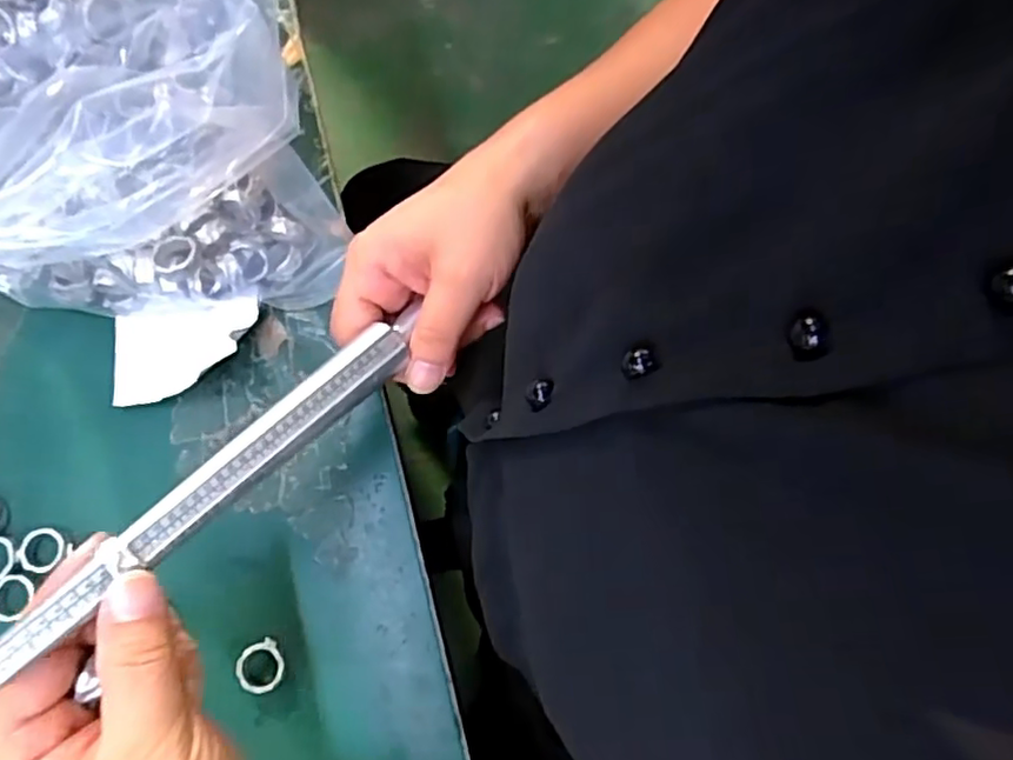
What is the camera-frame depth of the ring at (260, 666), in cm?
32.0
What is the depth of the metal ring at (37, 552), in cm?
32.9
